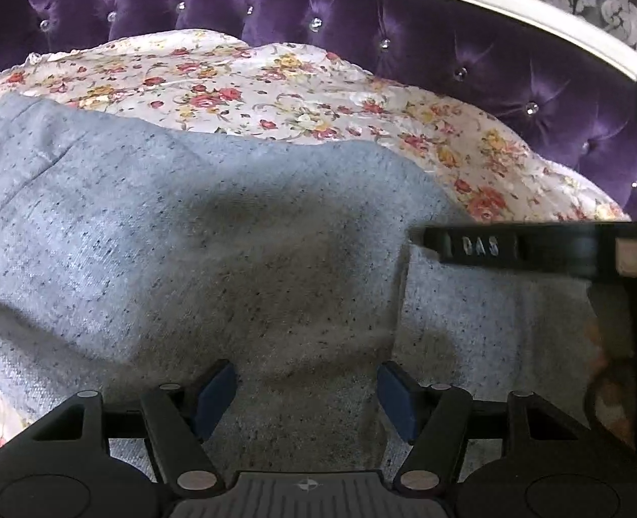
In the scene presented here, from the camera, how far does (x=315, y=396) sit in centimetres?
14.6

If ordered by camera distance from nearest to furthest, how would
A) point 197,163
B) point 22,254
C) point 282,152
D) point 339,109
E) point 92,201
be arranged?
point 22,254
point 92,201
point 197,163
point 282,152
point 339,109

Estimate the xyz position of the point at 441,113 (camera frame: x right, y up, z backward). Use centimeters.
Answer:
(13.6, 16.2, -38.0)

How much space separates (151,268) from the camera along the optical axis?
0.162m

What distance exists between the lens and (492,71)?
0.380 metres

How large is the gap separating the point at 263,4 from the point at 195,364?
47.0 cm

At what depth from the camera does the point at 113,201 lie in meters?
0.169

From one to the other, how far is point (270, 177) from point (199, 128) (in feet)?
0.332

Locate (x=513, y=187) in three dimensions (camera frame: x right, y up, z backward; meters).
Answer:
(0.188, 0.071, -0.326)

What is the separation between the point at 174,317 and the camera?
152 mm

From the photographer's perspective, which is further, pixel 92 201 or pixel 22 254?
pixel 92 201

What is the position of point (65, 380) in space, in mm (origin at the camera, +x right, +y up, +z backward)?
(-100, -47, -118)

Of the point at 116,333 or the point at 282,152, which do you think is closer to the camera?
the point at 116,333

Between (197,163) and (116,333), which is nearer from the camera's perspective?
(116,333)

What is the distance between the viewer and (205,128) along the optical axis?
0.914 ft

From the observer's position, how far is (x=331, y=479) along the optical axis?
0.059m

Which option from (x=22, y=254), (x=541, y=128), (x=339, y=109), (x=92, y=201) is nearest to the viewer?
(x=22, y=254)

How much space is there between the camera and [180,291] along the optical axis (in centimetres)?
15.9

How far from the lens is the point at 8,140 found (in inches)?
6.74

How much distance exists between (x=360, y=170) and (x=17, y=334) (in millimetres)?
222

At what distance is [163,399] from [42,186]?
0.495 feet

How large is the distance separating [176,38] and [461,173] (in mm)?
393

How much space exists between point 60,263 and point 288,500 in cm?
15.9
